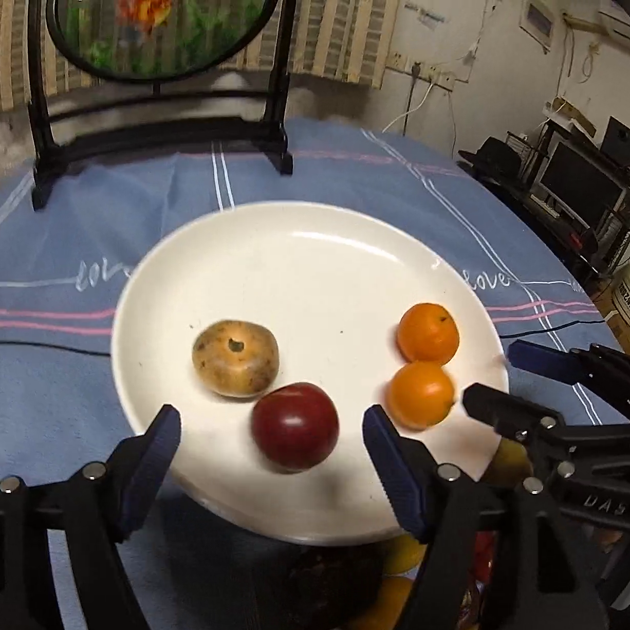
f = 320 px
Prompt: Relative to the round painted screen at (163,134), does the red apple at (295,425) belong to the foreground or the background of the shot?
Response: the foreground

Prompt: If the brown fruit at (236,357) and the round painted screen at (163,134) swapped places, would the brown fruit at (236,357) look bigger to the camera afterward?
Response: no

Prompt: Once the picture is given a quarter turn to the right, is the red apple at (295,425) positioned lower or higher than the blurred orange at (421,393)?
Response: higher

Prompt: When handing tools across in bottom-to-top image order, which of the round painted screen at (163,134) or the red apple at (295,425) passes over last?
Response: the round painted screen

